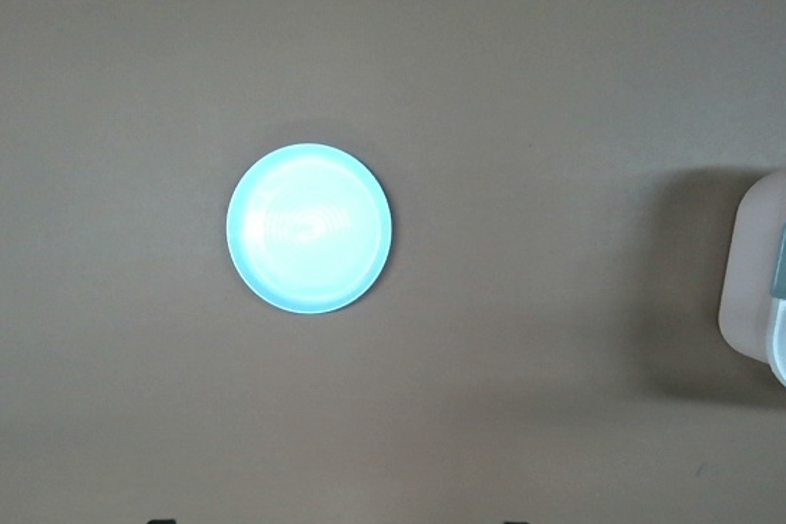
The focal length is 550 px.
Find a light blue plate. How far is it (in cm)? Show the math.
Location: (309, 228)
Opposite edges: (309, 143), (309, 313)
Size in pixels = 313 - 143 = 170 px
Physical size ≈ 18.6 cm
Depth = focal length · physical size / size in pixels = 550 · 18.6 / 170 = 60.2 cm
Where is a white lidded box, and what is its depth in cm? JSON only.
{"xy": [781, 285], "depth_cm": 45.5}
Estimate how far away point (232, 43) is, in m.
0.600
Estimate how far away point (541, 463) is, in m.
0.649
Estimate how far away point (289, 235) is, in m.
0.622
